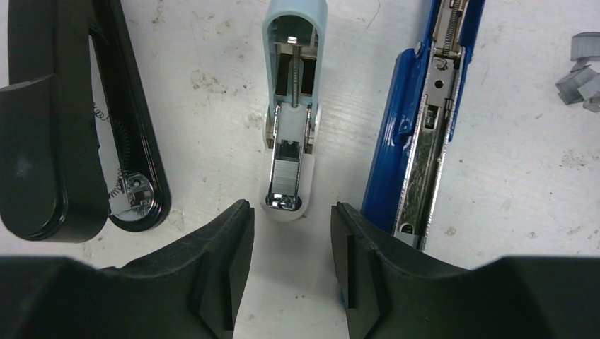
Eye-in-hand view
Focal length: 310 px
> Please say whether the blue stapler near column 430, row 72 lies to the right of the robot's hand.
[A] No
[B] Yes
B
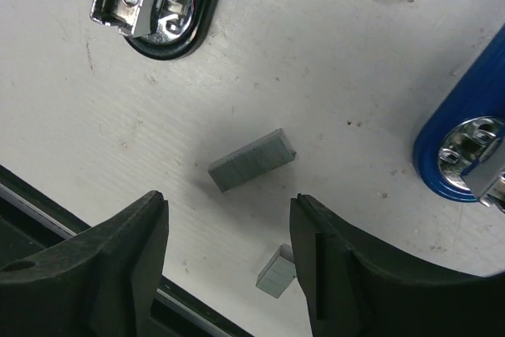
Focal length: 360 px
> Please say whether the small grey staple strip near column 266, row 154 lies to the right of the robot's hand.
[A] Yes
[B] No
A
